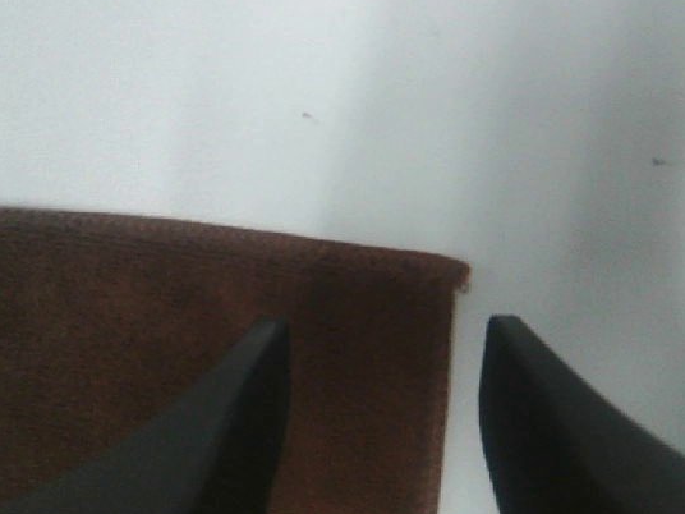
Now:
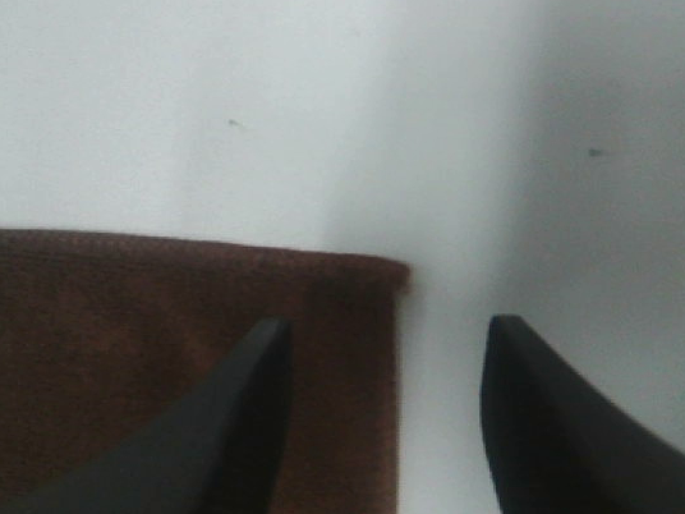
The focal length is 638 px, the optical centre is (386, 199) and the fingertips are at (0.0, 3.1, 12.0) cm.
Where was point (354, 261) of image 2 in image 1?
[415, 258]
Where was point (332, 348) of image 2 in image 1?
[389, 343]
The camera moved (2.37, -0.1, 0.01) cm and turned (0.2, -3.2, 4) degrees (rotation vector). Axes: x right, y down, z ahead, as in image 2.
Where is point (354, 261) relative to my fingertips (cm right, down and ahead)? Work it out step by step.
Same point in image 1: (415, 258)
Lens distortion: small
Without the rotation = (415, 258) rotated by (-0.2, 3.2, -4) degrees = (455, 257)
Parallax in x = 455 - 354 = 101 px
Pixels from centre = 455 - 386 = 69 px
Depth = (focal length * move right - pixels from centre * move ahead) / parallax = (638 * 2.37 - 69 * 0.01) / 101 = (1512.06 - 0.69) / 101 = 1511.37 / 101 = 15.0 cm
Right of the camera = (x - centre x) * depth / focal length = (354 - 386) * 15.0 / 638 = -0.8 cm
Down from the camera = (y - centre y) * depth / focal length = (261 - 199) * 15.0 / 638 = 1.5 cm
Offset = (right, down, depth) - fingertips = (-0.8, 1.5, 15.0) - (0.0, 3.1, 12.0) = (-0.8, -1.6, 3.0) cm
Between the fingers? no
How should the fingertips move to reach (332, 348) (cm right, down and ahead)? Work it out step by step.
Same point in image 1: (389, 343)
Lens distortion: small
Without the rotation = (389, 343) rotated by (-0.2, 3.2, -4) degrees = (435, 344)
Parallax in x = 435 - 332 = 103 px
Pixels from centre = 435 - 386 = 49 px
Depth = (focal length * move right - pixels from centre * move ahead) / parallax = (638 * 2.37 - 49 * 0.01) / 103 = (1512.06 - 0.49) / 103 = 1511.57 / 103 = 14.7 cm
Right of the camera = (x - centre x) * depth / focal length = (332 - 386) * 14.7 / 638 = -1.2 cm
Down from the camera = (y - centre y) * depth / focal length = (348 - 199) * 14.7 / 638 = 3.4 cm
Offset = (right, down, depth) - fingertips = (-1.2, 3.4, 14.7) - (0.0, 3.1, 12.0) = (-1.2, 0.3, 2.7) cm
Between the fingers? no
